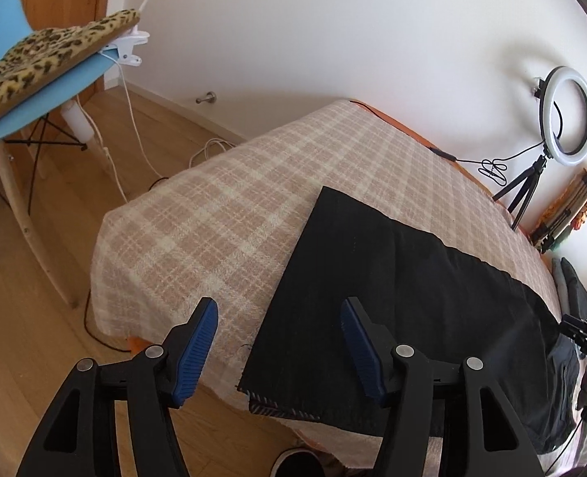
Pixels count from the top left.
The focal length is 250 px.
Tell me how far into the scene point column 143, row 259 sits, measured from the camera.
It's about 15.8cm away.
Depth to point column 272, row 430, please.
The depth is 39.0cm.
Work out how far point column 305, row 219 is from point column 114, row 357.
Around 46.0cm, point to point.
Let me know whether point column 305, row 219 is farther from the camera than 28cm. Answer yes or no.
no
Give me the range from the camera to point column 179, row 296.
It's 15.0cm away.
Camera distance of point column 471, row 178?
Its depth is about 49.9cm.
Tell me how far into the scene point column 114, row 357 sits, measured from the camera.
It's roughly 36.3cm from the lens.
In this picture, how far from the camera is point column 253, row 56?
Point column 253, row 56 sits about 61.4cm away.
